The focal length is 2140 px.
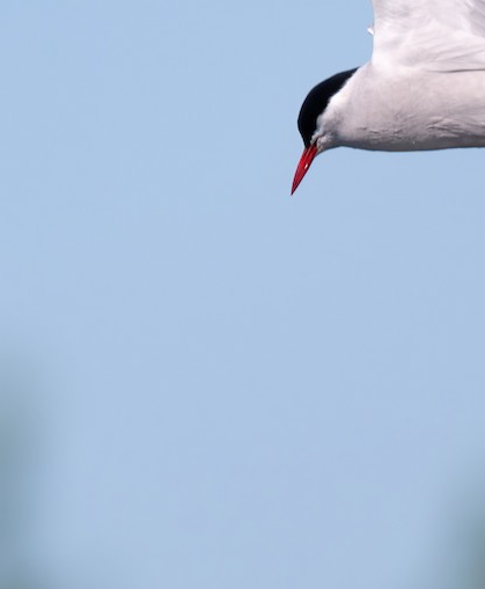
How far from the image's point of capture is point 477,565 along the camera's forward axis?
20326mm

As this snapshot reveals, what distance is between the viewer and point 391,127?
878cm

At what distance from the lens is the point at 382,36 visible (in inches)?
353

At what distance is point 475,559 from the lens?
20326mm

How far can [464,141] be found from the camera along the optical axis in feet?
28.6

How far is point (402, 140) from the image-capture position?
28.9 ft

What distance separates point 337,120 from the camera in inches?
355
